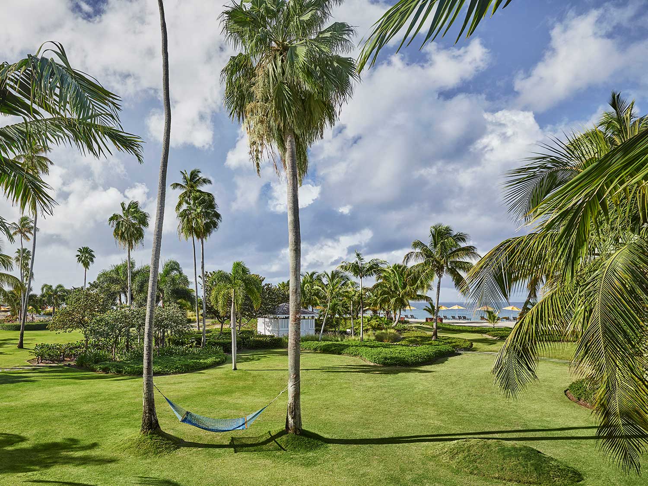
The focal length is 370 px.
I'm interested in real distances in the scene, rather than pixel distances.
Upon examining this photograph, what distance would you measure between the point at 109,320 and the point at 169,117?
15.6 m

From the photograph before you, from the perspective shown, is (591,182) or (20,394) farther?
(20,394)

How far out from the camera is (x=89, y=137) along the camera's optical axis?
5477 mm

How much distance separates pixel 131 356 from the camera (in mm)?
21031

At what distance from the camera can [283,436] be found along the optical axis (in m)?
9.02

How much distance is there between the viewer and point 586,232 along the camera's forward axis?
3.14m

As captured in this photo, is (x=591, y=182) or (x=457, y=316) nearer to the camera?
(x=591, y=182)

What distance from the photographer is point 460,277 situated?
33.1 m

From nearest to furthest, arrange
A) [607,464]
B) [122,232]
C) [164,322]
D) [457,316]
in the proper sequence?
1. [607,464]
2. [164,322]
3. [122,232]
4. [457,316]

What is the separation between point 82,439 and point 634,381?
36.5 ft

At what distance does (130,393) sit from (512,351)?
13.5 m

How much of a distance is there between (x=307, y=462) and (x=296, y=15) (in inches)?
417

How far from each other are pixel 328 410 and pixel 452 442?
13.8ft

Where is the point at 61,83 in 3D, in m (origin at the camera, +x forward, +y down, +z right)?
(4.57, -1.99, -3.26)

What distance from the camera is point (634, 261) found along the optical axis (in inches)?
165

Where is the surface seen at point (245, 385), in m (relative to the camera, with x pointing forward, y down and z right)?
(15.59, 6.06, -3.32)

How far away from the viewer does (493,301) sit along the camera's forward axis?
4980 millimetres

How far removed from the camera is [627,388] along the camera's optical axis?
389cm

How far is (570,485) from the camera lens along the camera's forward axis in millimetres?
6621

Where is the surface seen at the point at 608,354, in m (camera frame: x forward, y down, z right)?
(3.96, 1.20, 3.07)

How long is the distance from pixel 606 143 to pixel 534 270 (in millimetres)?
2072

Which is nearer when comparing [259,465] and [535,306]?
[535,306]

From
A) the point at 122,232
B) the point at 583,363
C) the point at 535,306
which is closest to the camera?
the point at 583,363
